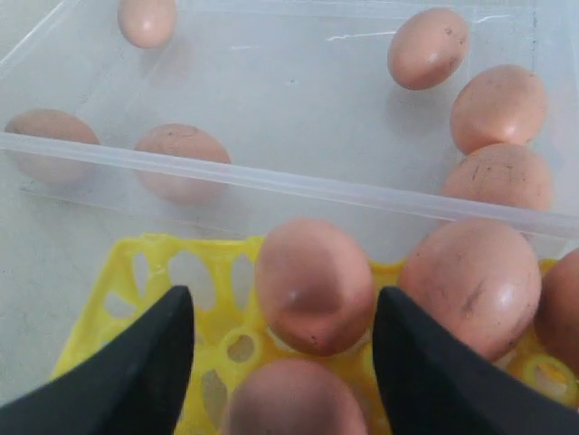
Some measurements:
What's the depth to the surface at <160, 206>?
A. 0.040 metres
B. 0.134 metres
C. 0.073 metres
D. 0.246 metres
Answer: D
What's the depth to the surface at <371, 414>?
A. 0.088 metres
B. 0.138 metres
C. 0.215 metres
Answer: B
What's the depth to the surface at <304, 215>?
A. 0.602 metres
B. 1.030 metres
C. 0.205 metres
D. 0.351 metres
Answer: C
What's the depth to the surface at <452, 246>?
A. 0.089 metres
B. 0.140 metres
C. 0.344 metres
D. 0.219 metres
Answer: B
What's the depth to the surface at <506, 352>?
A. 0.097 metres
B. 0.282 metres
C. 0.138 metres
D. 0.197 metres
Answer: C
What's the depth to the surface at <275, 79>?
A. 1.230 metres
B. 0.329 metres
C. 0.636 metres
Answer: B
